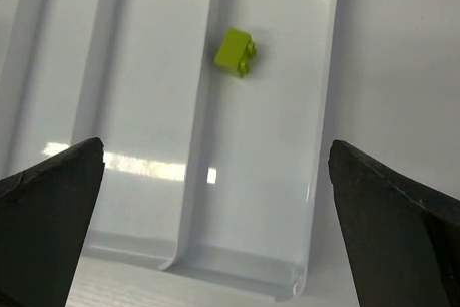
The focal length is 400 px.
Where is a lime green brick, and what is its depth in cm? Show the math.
Pixel: (237, 51)
Edge pixels: (228, 72), (246, 33)
Span in the image = √((246 - 228)² + (72 - 33)²) = 43 px
True span ≈ 3.5 cm
Depth = focal length · true span / span in the image = 400 · 3.5 / 43 = 32.6 cm
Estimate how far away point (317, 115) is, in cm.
32.9
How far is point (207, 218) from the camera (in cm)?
32.5
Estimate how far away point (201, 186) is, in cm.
33.1
